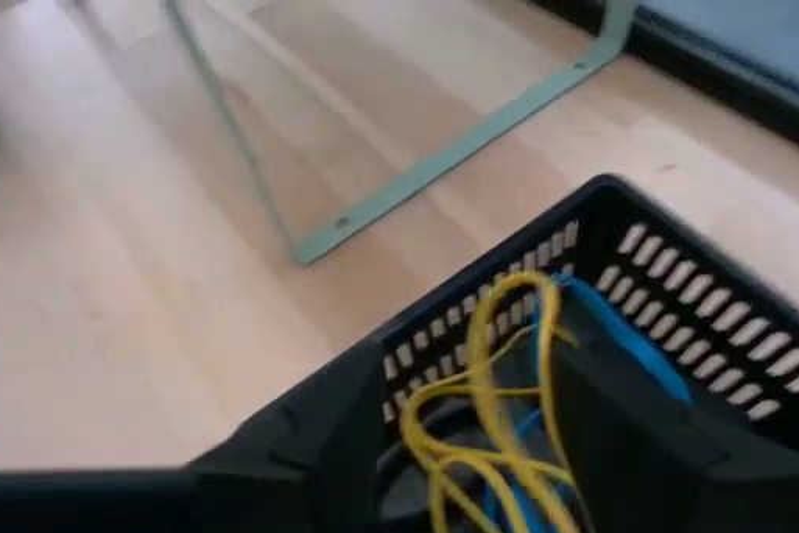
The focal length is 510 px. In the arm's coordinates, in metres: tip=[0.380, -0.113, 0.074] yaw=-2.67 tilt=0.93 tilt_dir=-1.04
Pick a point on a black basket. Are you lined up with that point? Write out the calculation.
Black basket: pixel (746, 348)
Spot straight below the gripper: (473, 445)
Error right in the picture ~ 0.092 m
Error up in the picture ~ 0.028 m
Picture right, in the arm's axes = (cos(yaw), sin(yaw)) = (cos(-2.67), sin(-2.67)) = (-0.891, -0.454)
Picture up, in the arm's axes = (-sin(yaw), cos(yaw)) = (0.454, -0.891)
Move = error right * picture right + error up * picture up = 0.092 * (-0.891, -0.454) + 0.028 * (0.454, -0.891) = (-0.069, -0.067) m
New position = tip + move = (0.380, -0.113) + (-0.069, -0.067) = (0.311, -0.180) m
Distance to move = sqrt((-0.069)**2 + (-0.067)**2) = 0.096 m
Lined up (within 0.02 m)? 0.096 >= 0.02, so no
